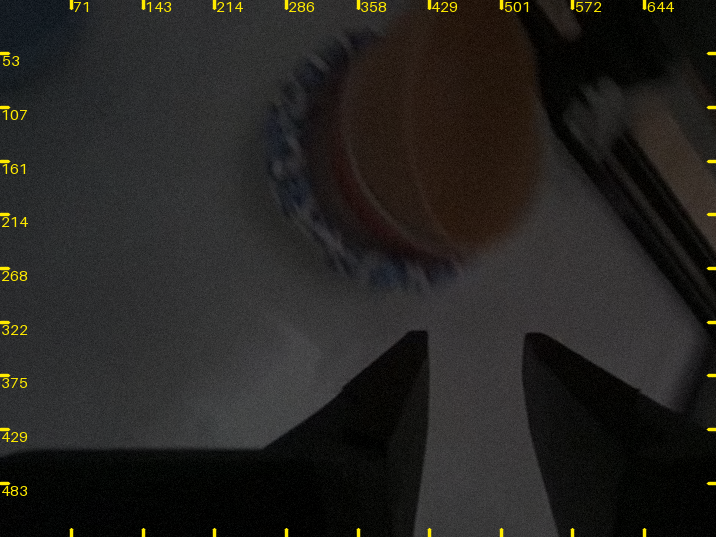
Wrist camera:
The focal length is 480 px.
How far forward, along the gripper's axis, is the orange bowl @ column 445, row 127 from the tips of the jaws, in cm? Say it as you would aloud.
twenty-five centimetres
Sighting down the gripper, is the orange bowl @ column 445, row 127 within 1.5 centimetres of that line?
no
